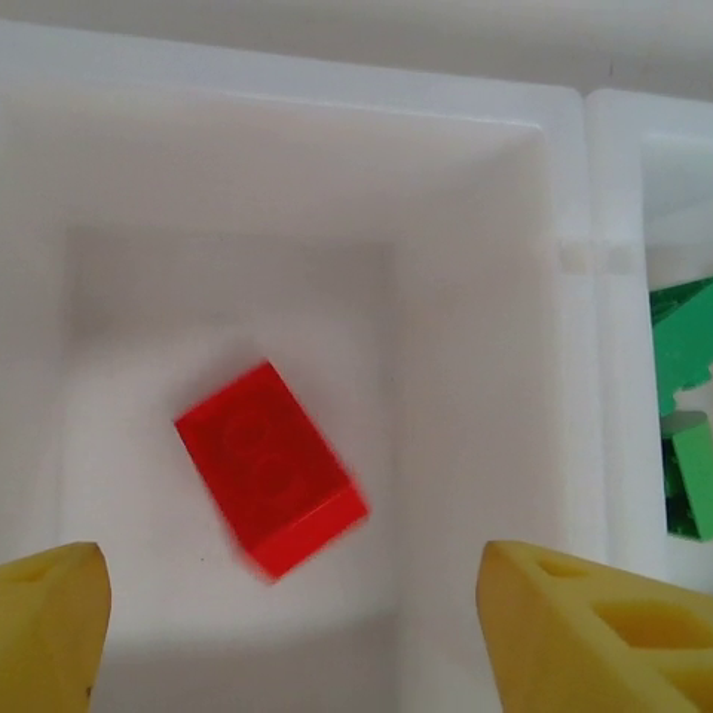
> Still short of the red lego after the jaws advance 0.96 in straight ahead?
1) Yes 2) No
1)
